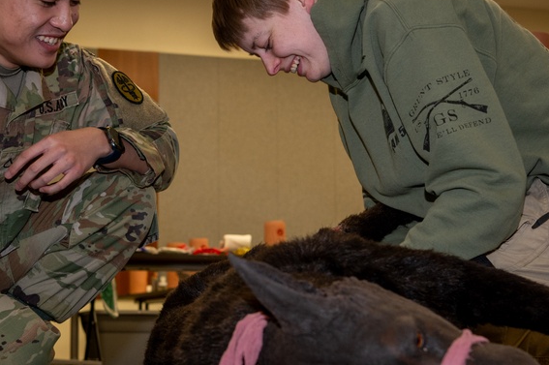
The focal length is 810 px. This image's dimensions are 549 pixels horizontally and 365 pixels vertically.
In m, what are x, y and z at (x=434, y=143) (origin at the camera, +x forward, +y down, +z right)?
(1.37, -0.06, 0.27)

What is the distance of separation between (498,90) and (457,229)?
0.41m

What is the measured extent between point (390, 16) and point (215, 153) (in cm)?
631

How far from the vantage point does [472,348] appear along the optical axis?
911mm

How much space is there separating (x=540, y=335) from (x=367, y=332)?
79 cm

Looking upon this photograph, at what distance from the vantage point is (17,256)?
2.08 meters

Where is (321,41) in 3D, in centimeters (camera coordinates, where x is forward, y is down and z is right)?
(172, -30, 10)

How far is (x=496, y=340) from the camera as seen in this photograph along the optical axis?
1.56 metres

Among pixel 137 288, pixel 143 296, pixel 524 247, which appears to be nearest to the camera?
pixel 524 247

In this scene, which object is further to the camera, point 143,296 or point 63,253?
point 143,296

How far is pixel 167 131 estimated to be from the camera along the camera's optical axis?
2300mm

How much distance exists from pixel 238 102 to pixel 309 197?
1.17m

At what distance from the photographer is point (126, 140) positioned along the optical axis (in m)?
2.08

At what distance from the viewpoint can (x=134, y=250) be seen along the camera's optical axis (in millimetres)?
2188

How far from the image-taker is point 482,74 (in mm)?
1407

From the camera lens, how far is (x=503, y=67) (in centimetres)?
159

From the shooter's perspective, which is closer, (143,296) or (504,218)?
(504,218)

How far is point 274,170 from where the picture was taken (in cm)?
792

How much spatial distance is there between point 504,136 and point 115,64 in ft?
21.5

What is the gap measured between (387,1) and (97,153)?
0.83 metres

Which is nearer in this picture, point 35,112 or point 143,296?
point 35,112

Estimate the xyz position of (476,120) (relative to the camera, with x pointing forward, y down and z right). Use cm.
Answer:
(135, -10, 33)

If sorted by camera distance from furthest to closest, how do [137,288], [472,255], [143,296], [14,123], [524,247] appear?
[137,288]
[143,296]
[14,123]
[524,247]
[472,255]
